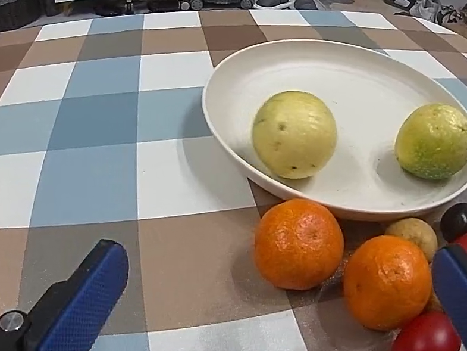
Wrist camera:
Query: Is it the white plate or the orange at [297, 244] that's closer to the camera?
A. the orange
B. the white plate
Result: A.
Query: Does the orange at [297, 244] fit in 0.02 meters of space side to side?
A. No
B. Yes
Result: A.
